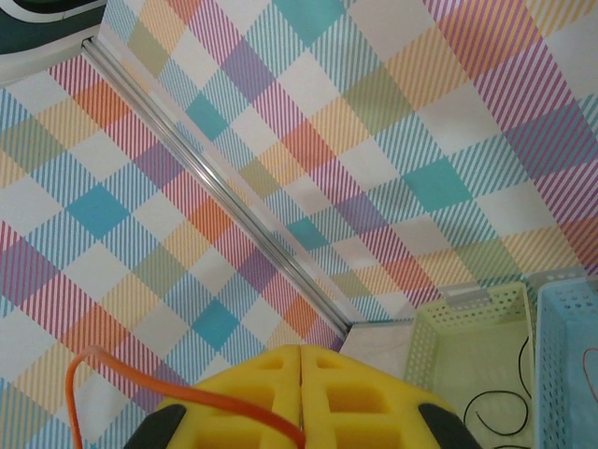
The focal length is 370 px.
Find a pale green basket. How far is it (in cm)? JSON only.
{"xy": [468, 337], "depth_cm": 70.8}
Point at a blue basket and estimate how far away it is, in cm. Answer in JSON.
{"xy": [565, 407], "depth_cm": 49.7}
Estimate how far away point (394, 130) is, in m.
0.591
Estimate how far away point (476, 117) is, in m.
0.514
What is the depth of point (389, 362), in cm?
80.4
